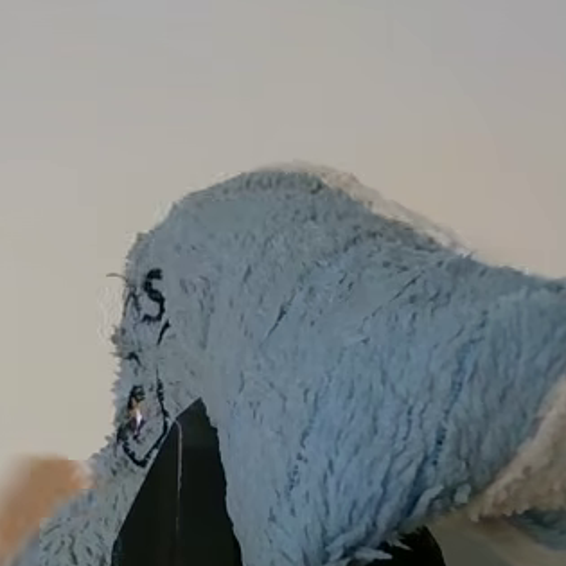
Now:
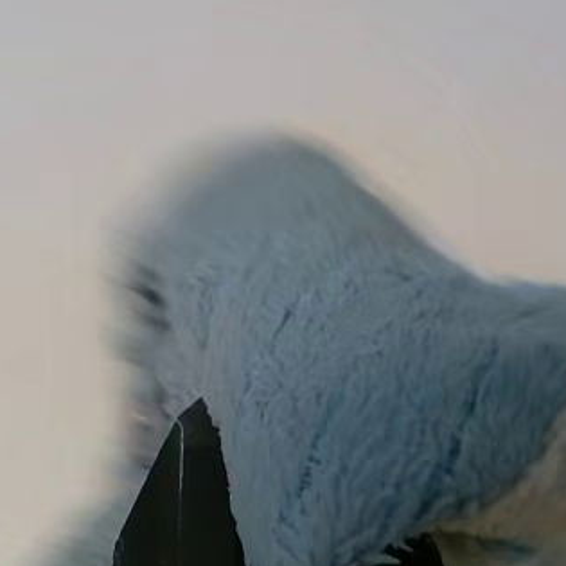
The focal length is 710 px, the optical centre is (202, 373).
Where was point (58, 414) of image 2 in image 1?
out of view
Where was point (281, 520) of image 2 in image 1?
moved
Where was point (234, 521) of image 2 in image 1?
on the gripper
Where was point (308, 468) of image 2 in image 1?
moved
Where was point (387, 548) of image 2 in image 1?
on the gripper
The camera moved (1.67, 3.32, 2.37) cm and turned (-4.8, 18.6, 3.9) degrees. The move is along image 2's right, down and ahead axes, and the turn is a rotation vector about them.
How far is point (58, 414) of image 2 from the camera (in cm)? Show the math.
In image 1: out of view, so can't triangulate
Estimated depth ≈ 16.6 cm
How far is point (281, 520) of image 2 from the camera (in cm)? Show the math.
In image 1: it moved, so can't triangulate
Estimated depth ≈ 8.3 cm
